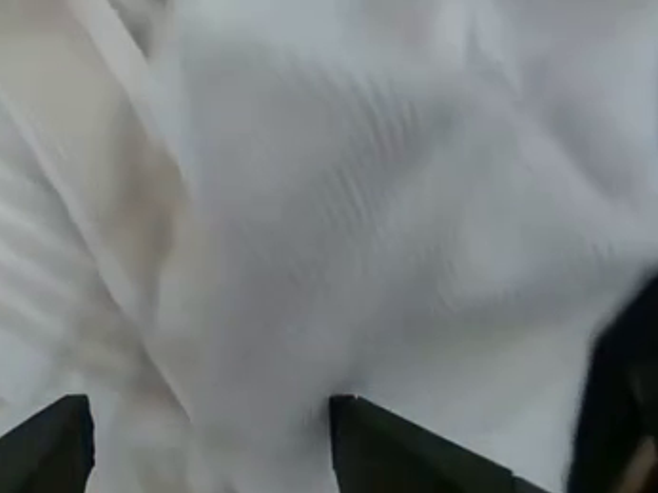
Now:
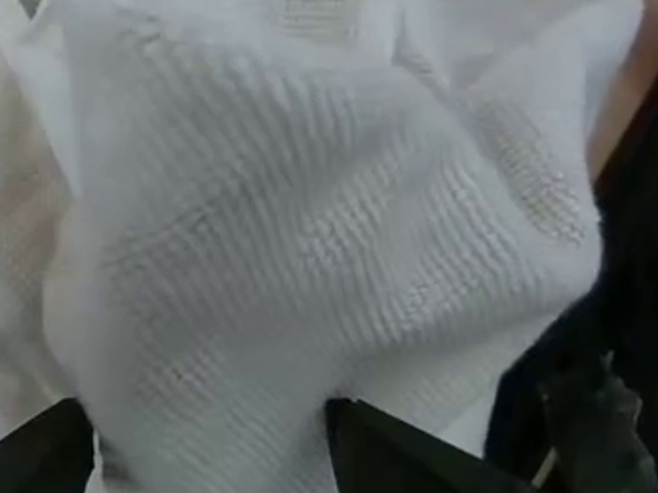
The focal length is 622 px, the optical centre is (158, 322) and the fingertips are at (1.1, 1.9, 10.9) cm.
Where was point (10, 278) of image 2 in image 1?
[132, 272]
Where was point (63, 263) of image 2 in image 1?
[180, 252]
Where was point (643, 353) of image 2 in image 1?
out of view
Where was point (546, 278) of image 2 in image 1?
[620, 245]
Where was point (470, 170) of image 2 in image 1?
[539, 152]
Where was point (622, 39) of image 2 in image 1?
out of view
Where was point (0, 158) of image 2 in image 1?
[124, 171]
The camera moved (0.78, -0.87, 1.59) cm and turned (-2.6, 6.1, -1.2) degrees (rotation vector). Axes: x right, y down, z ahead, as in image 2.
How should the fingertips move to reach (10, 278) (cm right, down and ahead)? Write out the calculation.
In image 1: (132, 272)
Lens distortion: small
Corrected for the turn = (132, 272) rotated by (2.6, -6.1, 1.2) degrees = (66, 242)
Disparity in x = 66 - 10 = 56 px
Pixels from centre = 66 - 158 = -92 px
Depth = (focal length × move right - pixels from centre × move ahead) / disparity = (622 × 0.78 - (-92) × 1.59) / 56 = (485.16 - (-146.28)) / 56 = 631.44 / 56 = 11.3 cm
Right of the camera = (x - centre x) × depth / focal length = (10 - 158) × 11.3 / 622 = -2.7 cm
Down from the camera = (y - centre y) × depth / focal length = (278 - 322) × 11.3 / 622 = -0.8 cm
From the fingertips = (right, down, depth) - fingertips = (-2.7, -0.8, 11.3) - (1.1, 1.9, 10.9) = (-3.8, -2.7, 0.4) cm
Between the fingers? no
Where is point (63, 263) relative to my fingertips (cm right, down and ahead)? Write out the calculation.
In image 1: (180, 252)
Lens distortion: small
Corrected for the turn = (180, 252) rotated by (2.6, -6.1, 1.2) degrees = (115, 223)
Disparity in x = 115 - 63 = 52 px
Pixels from centre = 115 - 158 = -43 px
Depth = (focal length × move right - pixels from centre × move ahead) / disparity = (622 × 0.78 - (-43) × 1.59) / 52 = (485.16 - (-68.37)) / 52 = 553.53 / 52 = 10.6 cm
Right of the camera = (x - centre x) × depth / focal length = (63 - 158) × 10.6 / 622 = -1.6 cm
Down from the camera = (y - centre y) × depth / focal length = (263 - 322) × 10.6 / 622 = -1.0 cm
From the fingertips = (right, down, depth) - fingertips = (-1.6, -1.0, 10.6) - (1.1, 1.9, 10.9) = (-2.7, -2.9, -0.3) cm
Between the fingers? no
